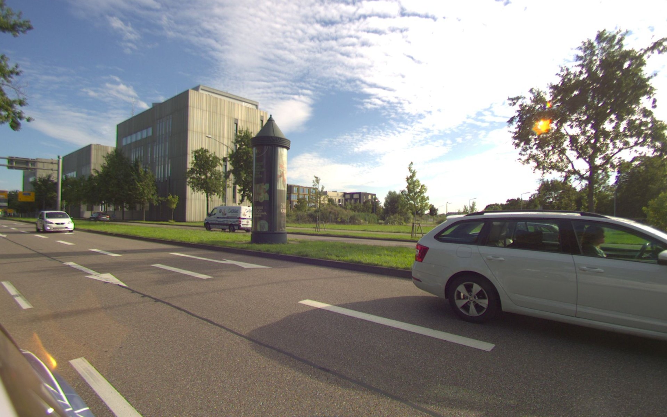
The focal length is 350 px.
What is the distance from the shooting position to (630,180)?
7148 centimetres

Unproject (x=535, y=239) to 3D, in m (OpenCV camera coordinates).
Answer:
(2.84, 0.42, 4.75)

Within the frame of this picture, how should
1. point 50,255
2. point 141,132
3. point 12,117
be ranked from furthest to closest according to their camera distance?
point 141,132 → point 12,117 → point 50,255

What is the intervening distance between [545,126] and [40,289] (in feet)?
69.9

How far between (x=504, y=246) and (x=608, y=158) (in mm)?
18828

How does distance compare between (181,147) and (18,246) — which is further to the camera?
(181,147)

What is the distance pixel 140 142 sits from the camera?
7771 centimetres

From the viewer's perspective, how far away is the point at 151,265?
379 inches

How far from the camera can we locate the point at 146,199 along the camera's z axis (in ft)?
185

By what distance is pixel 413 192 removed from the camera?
24.2 meters

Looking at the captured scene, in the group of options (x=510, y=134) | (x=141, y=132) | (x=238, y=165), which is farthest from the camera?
(x=141, y=132)

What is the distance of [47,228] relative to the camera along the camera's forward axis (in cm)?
2362

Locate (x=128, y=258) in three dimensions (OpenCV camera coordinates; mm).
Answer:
(-6509, 1596, 11260)

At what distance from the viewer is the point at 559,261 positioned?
3.96m

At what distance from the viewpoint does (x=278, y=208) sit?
1434cm

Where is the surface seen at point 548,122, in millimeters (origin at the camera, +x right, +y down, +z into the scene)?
(11778, -4418, 18524)

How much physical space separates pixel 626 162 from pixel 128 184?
231ft

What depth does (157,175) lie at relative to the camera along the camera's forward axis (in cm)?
7092

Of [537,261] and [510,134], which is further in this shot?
[510,134]

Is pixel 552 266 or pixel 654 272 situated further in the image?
pixel 552 266

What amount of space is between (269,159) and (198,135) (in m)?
55.4

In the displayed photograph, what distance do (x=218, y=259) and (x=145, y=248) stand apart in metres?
5.20

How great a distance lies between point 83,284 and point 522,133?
793 inches
